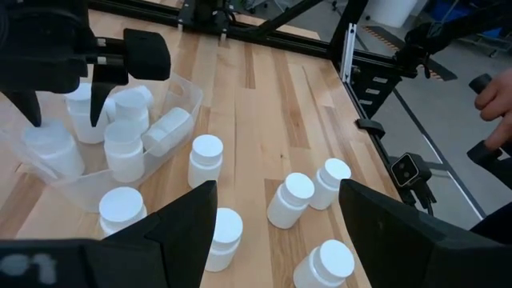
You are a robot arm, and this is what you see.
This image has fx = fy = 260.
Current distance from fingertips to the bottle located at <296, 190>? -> About 7.3 inches
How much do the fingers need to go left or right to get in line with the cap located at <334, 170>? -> 3.4 inches right
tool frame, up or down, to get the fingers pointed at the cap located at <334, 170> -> Down
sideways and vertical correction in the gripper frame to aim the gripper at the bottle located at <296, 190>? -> 1.3 inches right, 3.5 inches down
